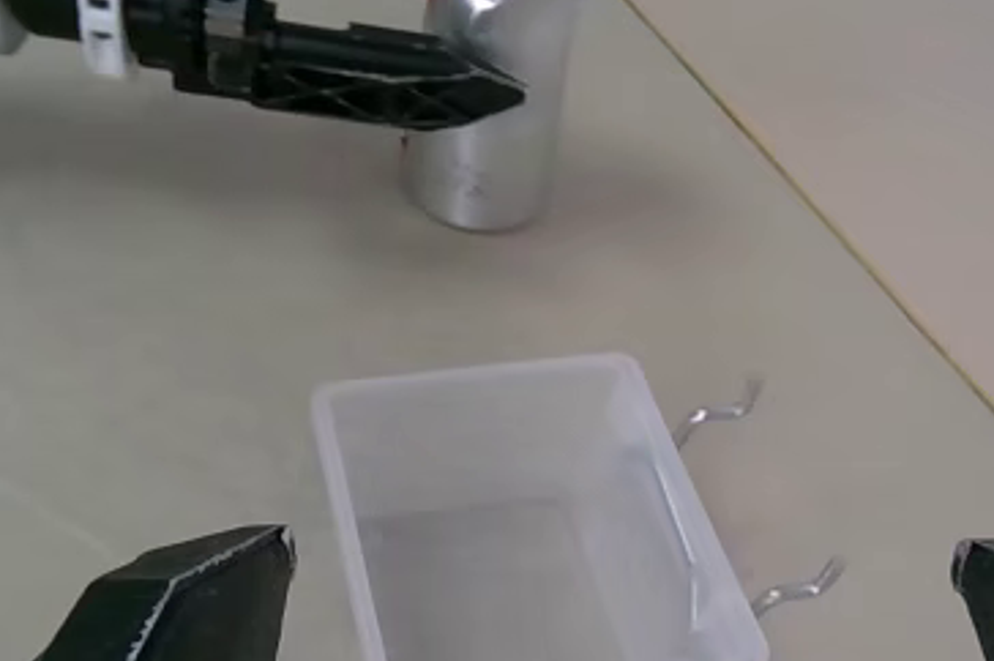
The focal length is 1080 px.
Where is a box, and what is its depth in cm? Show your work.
Position in the image: (528, 561)
Endpoints: (348, 597), (708, 519)
Span in the image = √((708 - 348)² + (597 - 519)²) = 368 px
Physical span ≈ 8.0 cm
Distance from the camera = focal length · physical span / span in the image = 1080 · 8.0 / 368 = 23.5 cm
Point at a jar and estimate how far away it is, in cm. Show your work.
Position in the image: (495, 42)
Endpoints: (426, 15), (572, 36)
Span in the image = √((572 - 426)² + (36 - 15)²) = 148 px
Physical span ≈ 4.3 cm
Distance from the camera = focal length · physical span / span in the image = 1080 · 4.3 / 148 = 31.4 cm
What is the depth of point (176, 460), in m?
0.267
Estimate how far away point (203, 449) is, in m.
0.270
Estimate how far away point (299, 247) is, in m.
0.320
